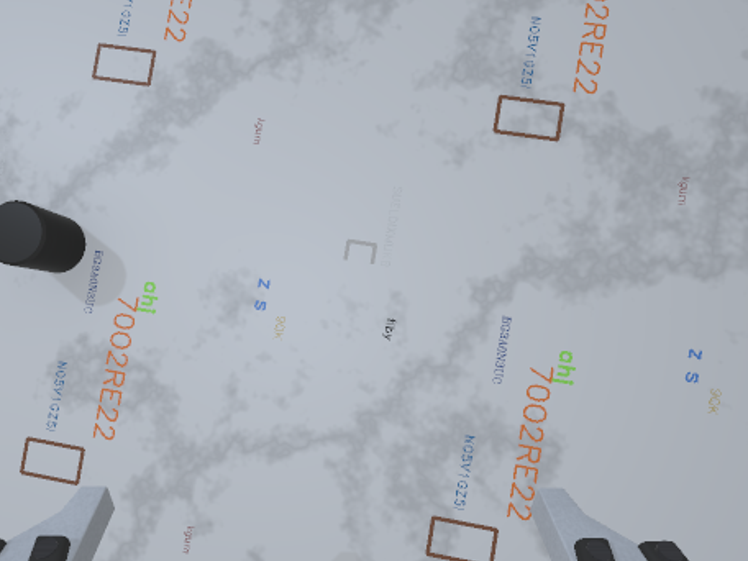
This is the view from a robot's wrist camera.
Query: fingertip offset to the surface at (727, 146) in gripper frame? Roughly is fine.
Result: 161 millimetres right, 61 millimetres up and 117 millimetres forward.
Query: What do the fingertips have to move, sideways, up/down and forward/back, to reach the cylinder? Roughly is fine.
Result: Travel 108 millimetres left, 34 millimetres up and 86 millimetres forward.
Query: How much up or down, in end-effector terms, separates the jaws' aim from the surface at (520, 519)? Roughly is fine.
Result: 66 millimetres down in the wrist view.
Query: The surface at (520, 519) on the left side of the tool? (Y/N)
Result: N
